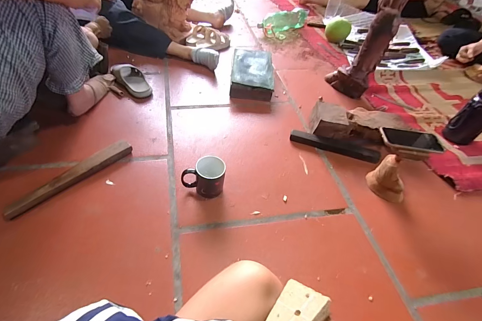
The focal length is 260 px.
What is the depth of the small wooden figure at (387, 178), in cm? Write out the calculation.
Edges: (390, 153), (390, 202)
True size ≈ 14.3 cm
Size in the image = 202 - 153 = 49 px
Distance = focal length · true size / size in the image = 260 · 14.3 / 49 = 75.9 cm
